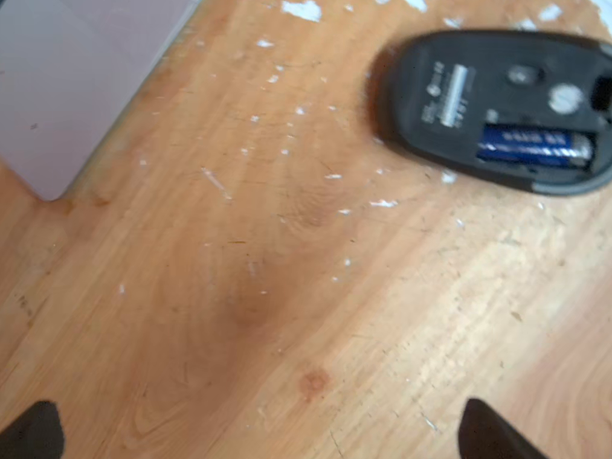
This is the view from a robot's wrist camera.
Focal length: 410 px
Input: For a viewer looking at a mirror reflection of this photo, which item sits on the right-hand side, the black mouse or the laptop?
Output: the laptop
Input: A person stands across from the camera looking straight at it. To that person, is the laptop on the right or left side of the black mouse?
Output: right
